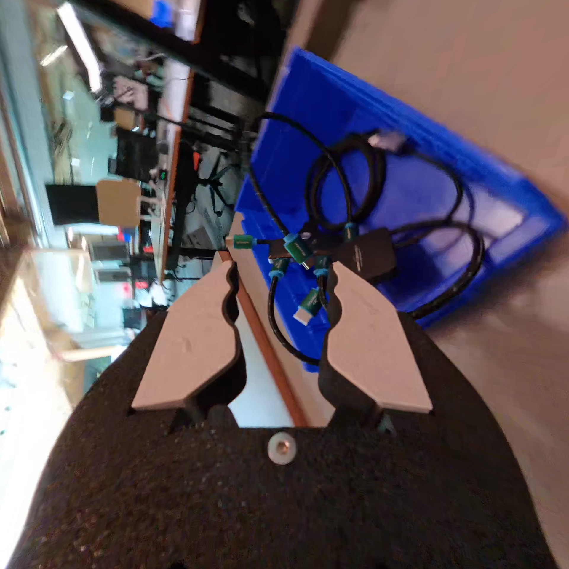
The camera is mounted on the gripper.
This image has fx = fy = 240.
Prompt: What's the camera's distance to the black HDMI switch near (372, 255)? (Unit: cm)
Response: Looks like 22.5 cm.

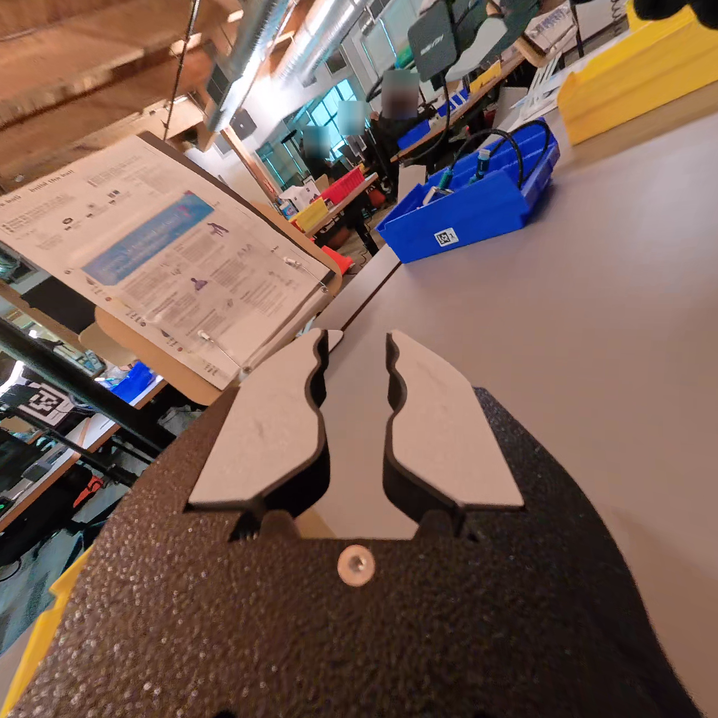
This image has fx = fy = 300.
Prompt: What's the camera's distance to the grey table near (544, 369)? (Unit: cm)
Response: Looks like 28.4 cm.

